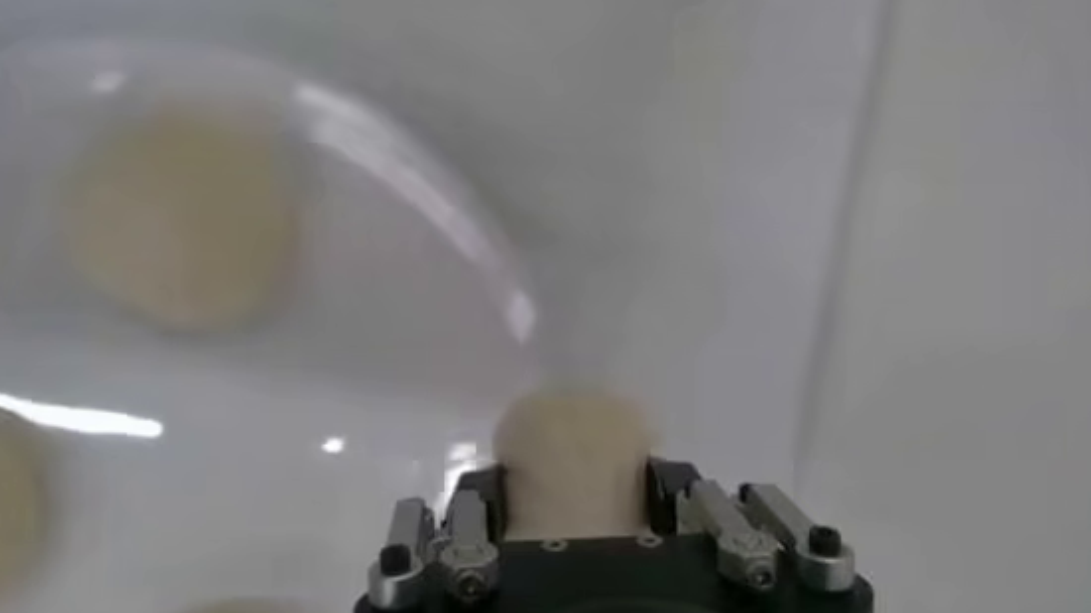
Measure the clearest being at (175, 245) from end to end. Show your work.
True size ≈ 8.7 cm
Edge pixels: (161, 324), (199, 115)
Size in pixels = √((199 − 161)² + (324 − 115)²) = 212 px
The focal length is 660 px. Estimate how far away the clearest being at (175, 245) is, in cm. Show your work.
Distance = focal length × true size ÷ size in pixels = 660 × 8.7 ÷ 212 = 27.1 cm
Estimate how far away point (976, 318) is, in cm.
49.1
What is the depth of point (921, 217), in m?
0.459
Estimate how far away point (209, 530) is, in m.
0.286
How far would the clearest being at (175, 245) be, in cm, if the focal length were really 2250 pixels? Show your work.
Distance = focal length × true size ÷ size in pixels = 2250 × 8.7 ÷ 212 = 92.3 cm
